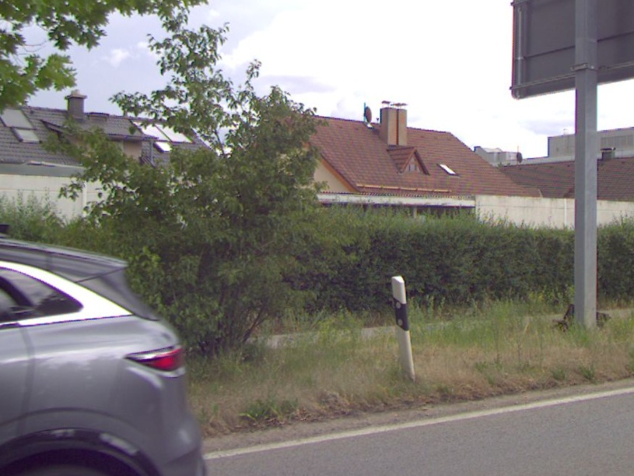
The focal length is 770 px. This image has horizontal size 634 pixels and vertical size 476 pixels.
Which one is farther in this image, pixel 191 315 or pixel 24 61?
pixel 24 61

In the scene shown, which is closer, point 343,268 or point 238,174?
point 238,174

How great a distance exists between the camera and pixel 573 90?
12.1m

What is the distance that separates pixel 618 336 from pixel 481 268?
7589 mm

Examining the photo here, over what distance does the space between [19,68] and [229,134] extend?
7.02 ft

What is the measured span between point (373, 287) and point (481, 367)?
805 centimetres

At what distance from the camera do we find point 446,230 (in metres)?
16.1

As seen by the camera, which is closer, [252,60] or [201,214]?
[201,214]

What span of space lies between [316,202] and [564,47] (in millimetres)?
6294

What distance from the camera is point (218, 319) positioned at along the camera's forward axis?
3.04 m

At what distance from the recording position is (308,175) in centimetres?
871

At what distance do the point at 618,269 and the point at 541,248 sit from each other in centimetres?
270

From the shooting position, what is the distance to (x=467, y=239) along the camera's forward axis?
54.3ft

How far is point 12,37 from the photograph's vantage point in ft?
23.4

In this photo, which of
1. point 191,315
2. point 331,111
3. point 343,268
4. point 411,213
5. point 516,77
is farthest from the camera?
point 331,111

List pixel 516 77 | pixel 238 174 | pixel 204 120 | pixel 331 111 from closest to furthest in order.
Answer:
pixel 204 120
pixel 238 174
pixel 516 77
pixel 331 111

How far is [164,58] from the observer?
7283 mm

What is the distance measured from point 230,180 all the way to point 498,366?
3.25 m

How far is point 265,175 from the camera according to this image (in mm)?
7417

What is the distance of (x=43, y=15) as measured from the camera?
6180mm

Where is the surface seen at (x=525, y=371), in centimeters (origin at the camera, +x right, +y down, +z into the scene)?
(208, 127, 767)

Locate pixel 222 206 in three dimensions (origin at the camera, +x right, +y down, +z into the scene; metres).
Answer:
(-0.99, -0.31, 8.00)

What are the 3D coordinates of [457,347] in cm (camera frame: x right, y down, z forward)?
(172, 128, 949)
